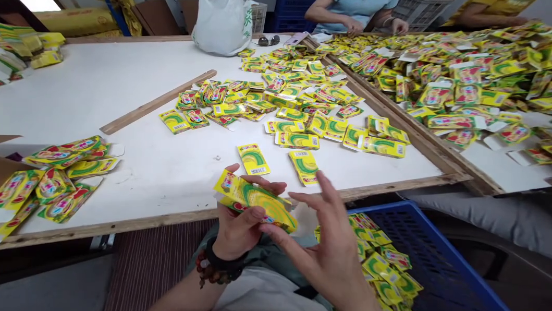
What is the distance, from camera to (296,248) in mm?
183

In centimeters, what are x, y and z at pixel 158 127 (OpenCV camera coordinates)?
(-34.9, -11.0, 41.3)

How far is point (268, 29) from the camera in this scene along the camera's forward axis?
2007mm

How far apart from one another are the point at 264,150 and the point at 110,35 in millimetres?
1963

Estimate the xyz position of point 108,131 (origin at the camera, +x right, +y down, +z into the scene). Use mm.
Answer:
(-477, -87, 366)

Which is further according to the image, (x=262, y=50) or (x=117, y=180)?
(x=262, y=50)

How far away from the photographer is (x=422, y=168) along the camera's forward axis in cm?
54.5

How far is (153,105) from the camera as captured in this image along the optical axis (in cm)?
43.4

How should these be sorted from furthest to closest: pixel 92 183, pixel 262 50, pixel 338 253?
pixel 262 50, pixel 92 183, pixel 338 253

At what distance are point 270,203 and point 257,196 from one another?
0.019 m

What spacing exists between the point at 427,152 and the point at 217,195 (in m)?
0.632

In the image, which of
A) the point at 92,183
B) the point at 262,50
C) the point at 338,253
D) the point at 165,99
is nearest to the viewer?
the point at 338,253

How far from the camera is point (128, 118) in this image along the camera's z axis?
15.71 inches

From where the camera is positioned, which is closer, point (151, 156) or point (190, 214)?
point (190, 214)

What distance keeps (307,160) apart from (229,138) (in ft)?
0.734

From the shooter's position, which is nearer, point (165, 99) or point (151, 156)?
point (151, 156)

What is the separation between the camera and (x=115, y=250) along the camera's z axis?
0.702 m

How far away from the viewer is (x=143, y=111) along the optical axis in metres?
0.419

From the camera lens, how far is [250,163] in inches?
15.77

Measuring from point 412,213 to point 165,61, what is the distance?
1.366 meters

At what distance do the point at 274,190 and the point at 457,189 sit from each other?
76.2 cm

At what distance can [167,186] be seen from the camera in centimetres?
34.4

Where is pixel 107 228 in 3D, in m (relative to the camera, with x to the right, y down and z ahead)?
(-0.306, 0.180, 0.254)
